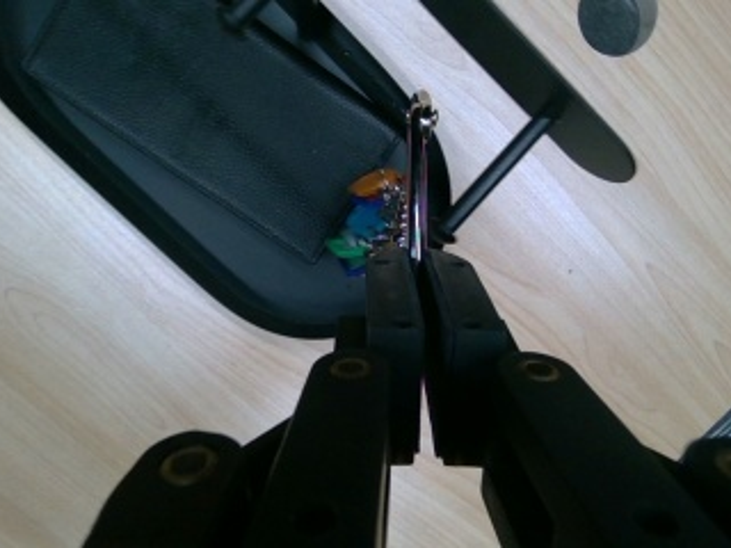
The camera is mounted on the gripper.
Q1. Distance of the spot at (x=122, y=220) from the lens?
A1. 298 millimetres

Q2. Report the depth value at the spot at (x=266, y=51).
A2. 285 millimetres

Q3. Between the spot at (x=686, y=313) and the spot at (x=334, y=37), which is nearer the lens?
A3. The spot at (x=334, y=37)

Q4. Say how far the spot at (x=693, y=160) is from the spot at (x=334, y=37).
A4. 238 millimetres

Q5. Report the depth value at the spot at (x=693, y=160).
A5. 313 millimetres

